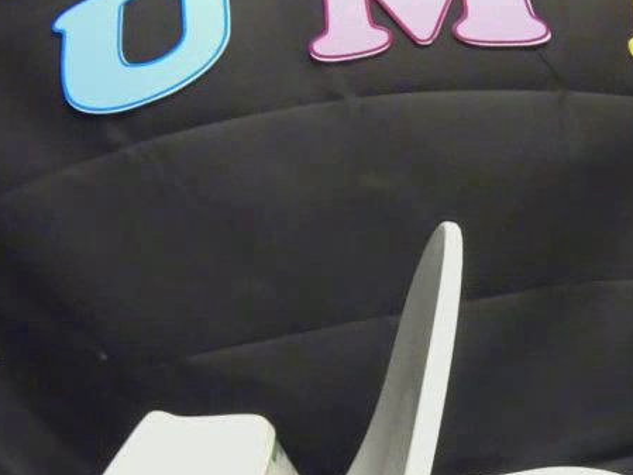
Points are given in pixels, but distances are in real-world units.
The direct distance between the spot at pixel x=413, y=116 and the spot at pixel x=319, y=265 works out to 29.0 cm.
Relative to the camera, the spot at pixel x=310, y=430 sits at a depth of 74.7 cm.
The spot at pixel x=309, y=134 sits 67.2 cm from the camera.
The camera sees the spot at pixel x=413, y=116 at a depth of 65.9 cm.
